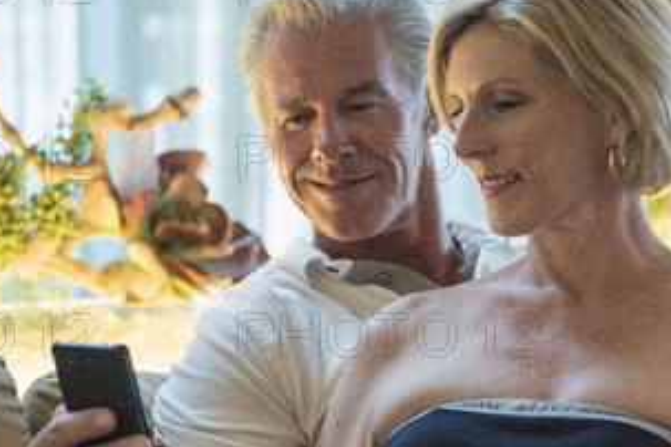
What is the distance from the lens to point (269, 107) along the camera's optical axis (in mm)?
2095

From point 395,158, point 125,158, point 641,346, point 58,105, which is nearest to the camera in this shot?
point 641,346

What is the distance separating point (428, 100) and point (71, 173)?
0.57m

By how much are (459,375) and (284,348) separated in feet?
0.90

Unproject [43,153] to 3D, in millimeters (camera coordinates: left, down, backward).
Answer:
(418, -100, -2422)

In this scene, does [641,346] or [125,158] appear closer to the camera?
[641,346]

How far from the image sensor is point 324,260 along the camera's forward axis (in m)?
2.07

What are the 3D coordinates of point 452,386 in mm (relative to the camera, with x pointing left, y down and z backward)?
(-125, 174, -1776)

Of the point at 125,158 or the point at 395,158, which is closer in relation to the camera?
the point at 395,158

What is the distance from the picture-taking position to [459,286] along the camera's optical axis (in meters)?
1.93

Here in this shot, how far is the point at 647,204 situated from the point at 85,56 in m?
1.43

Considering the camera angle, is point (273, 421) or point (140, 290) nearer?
point (273, 421)

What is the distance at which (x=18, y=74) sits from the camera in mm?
3635

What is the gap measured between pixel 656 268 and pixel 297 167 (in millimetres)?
494

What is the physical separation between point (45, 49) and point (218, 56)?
39 cm

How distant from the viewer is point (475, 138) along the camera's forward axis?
1.76 metres

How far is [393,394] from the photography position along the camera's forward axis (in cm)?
181

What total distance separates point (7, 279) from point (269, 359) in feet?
1.98

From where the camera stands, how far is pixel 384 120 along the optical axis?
2075 mm

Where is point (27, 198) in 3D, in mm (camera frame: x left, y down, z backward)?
(462, -38, -2549)

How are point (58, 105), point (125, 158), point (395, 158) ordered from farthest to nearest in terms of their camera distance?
1. point (58, 105)
2. point (125, 158)
3. point (395, 158)

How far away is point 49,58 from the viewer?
3667 millimetres

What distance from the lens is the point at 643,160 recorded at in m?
1.78
